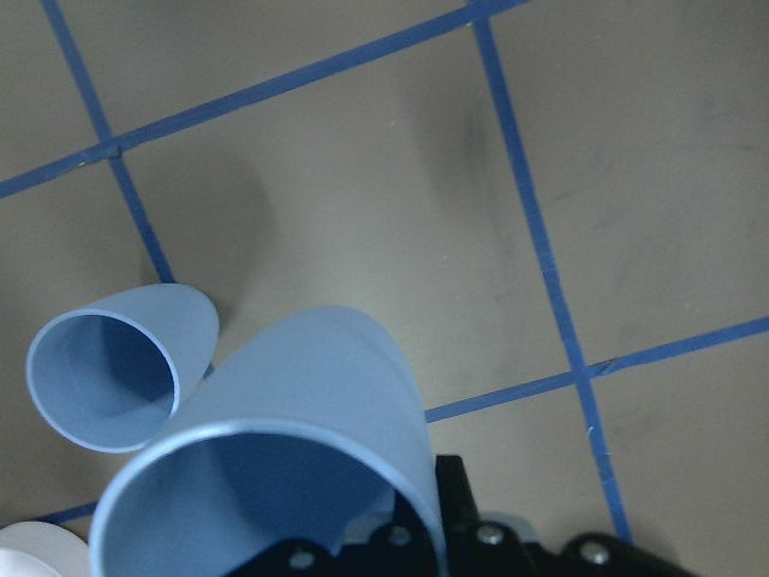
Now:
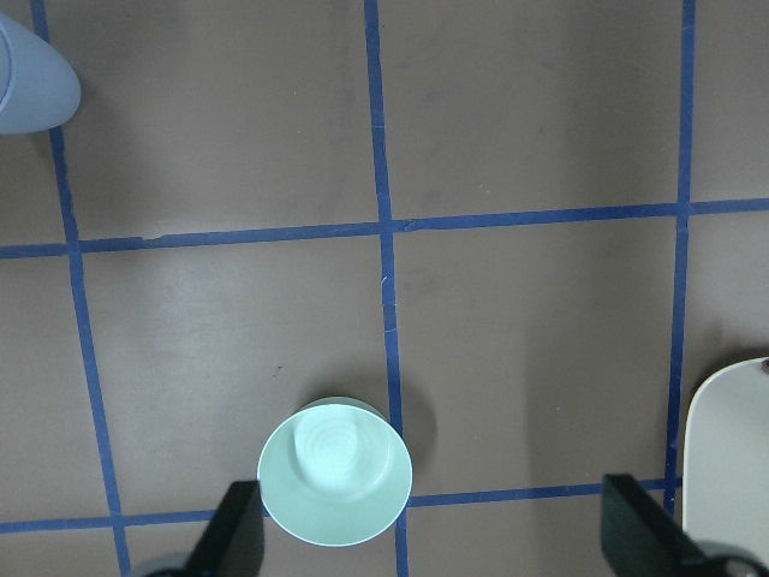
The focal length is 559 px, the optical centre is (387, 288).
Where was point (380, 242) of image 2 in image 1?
[577, 392]
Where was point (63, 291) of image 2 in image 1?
hidden
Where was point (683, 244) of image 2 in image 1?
out of view
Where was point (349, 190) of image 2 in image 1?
[529, 345]
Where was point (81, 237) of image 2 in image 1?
hidden
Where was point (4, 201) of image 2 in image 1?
hidden
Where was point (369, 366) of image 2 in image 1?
[590, 520]
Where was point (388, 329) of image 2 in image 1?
[605, 480]
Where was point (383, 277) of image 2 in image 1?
[589, 427]
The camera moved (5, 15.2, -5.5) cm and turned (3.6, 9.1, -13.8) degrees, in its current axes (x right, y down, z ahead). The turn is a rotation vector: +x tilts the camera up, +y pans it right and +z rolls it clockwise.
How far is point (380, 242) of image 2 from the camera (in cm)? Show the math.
In image 1: (577, 392)
Lens distortion: small
Corrected for the turn = (577, 392) rotated by (-3.6, -9.1, 13.8) degrees = (452, 455)
Parallax in y = 455 - 242 = 213 px
Pixels from centre = 455 - 288 = 167 px
Depth = (focal length · move down - pixels from centre · move ahead) / parallax = (559 · 15.2 - 167 · (-5.5)) / 213 = (8496.8 - (-918.5)) / 213 = 9415.3 / 213 = 44.2 cm
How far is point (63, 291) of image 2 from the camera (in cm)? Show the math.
In image 1: hidden, so can't triangulate
Depth ≈ 44.3 cm
